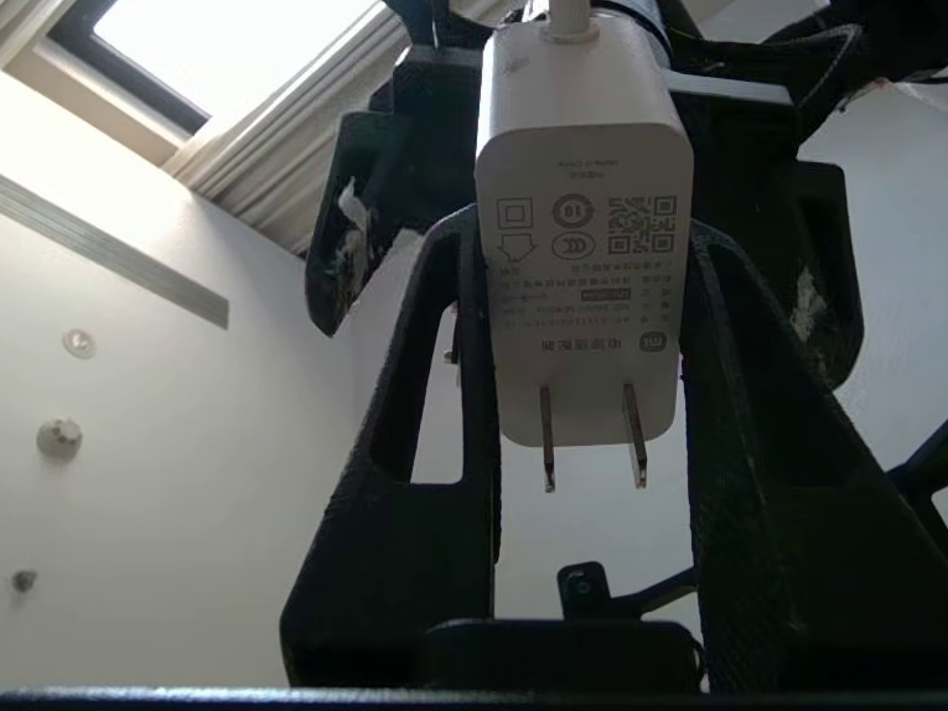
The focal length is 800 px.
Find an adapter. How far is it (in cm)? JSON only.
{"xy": [586, 155], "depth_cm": 10.8}
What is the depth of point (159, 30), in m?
2.455
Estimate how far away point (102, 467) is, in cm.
181.1
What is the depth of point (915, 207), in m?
1.974
